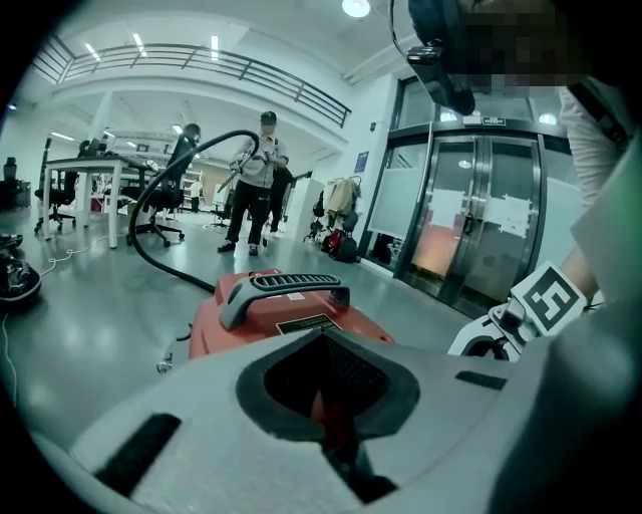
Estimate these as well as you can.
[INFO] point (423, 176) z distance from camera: 196.1 centimeters
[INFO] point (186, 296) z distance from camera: 65.8 centimeters
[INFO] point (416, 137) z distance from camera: 206.1 centimeters
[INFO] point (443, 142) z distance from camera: 168.4 centimeters
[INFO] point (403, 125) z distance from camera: 237.2 centimeters
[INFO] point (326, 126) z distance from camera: 278.9 centimeters
